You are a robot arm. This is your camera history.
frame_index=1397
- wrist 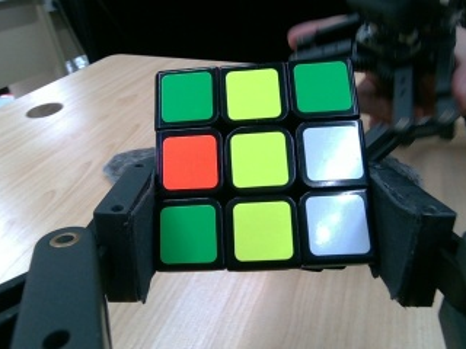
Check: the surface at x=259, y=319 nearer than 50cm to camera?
Yes

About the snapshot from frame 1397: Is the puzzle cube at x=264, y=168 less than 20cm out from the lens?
Yes

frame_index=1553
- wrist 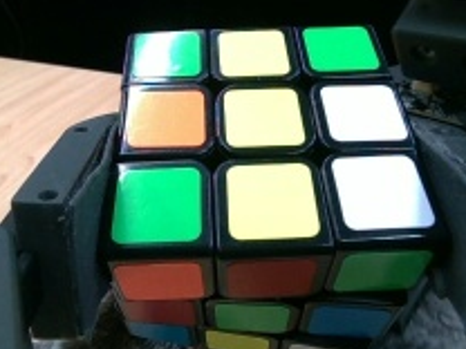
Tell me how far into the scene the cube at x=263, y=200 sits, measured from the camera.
Around 8.6cm

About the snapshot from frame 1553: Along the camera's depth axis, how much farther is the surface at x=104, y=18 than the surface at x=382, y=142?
Around 121.7cm

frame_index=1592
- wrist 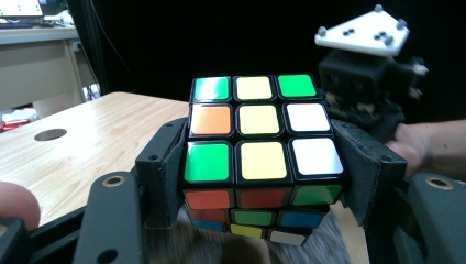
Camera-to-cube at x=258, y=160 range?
Around 8.2cm

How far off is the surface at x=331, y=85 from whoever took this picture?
Around 18.8cm

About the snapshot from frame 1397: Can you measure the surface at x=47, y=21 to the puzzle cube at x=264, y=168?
Around 194.8cm

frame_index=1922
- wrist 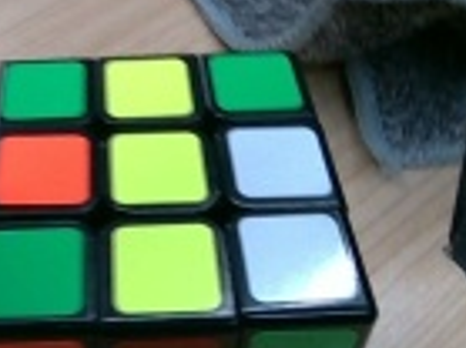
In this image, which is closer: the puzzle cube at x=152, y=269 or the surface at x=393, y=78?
The puzzle cube at x=152, y=269

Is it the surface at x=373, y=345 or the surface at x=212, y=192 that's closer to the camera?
The surface at x=212, y=192

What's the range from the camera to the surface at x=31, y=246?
Around 9.9cm

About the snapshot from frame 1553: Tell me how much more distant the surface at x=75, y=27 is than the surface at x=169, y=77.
Around 125.8cm

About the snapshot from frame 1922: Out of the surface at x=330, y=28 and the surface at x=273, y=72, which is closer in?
The surface at x=273, y=72

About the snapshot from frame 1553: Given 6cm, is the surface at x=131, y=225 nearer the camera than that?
No

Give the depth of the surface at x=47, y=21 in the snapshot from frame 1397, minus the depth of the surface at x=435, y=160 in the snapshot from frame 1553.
150.3cm

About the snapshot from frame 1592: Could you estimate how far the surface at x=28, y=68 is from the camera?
Around 139.1cm

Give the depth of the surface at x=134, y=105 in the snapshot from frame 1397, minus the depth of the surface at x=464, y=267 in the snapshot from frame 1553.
35.4cm

